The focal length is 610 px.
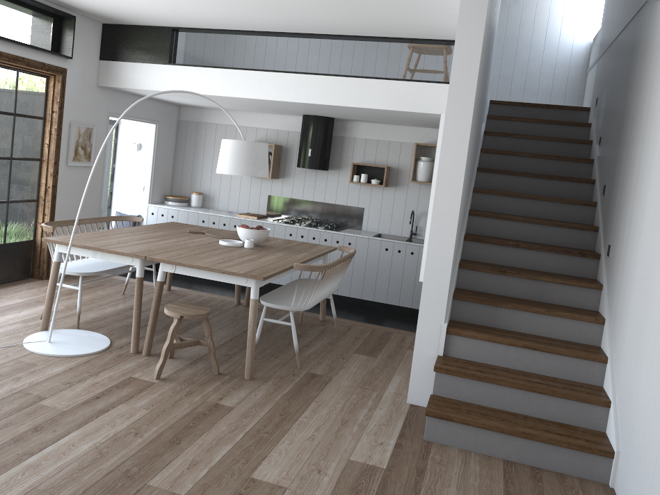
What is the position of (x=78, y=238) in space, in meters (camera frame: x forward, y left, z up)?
(4.87, 2.03, 0.07)

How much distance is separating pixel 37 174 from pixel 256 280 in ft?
11.0

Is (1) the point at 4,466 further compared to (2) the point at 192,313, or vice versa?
(2) the point at 192,313

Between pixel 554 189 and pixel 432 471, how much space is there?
10.1 ft

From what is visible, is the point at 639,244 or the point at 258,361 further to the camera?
the point at 258,361

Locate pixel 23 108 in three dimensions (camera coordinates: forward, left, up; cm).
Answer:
(592, 306, 139)

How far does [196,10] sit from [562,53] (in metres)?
4.30

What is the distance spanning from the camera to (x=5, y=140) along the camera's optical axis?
18.9ft

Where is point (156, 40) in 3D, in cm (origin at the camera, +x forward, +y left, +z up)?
(648, 190, 225)

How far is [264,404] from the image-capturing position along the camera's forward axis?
157 inches

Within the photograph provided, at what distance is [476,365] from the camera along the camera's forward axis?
413 centimetres

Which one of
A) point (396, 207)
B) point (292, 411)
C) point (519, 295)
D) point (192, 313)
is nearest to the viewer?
point (292, 411)

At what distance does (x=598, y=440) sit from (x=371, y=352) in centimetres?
211

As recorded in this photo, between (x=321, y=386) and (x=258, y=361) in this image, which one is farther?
(x=258, y=361)

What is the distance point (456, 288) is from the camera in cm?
472

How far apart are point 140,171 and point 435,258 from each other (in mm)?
5293

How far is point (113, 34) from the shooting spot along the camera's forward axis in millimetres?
6608

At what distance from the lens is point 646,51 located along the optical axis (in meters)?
4.13

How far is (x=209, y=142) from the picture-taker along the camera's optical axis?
849cm

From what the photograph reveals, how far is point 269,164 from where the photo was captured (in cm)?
814

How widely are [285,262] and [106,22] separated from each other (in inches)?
147

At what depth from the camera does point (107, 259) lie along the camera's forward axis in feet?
15.2

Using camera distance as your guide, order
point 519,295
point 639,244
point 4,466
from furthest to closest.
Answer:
point 519,295, point 639,244, point 4,466
